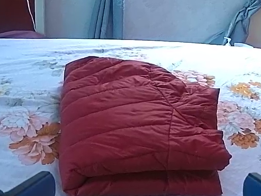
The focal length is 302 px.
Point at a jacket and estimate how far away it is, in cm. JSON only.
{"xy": [136, 127], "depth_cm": 38.1}
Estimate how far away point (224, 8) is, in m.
1.769
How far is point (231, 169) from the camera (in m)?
0.432
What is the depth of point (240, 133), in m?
0.525
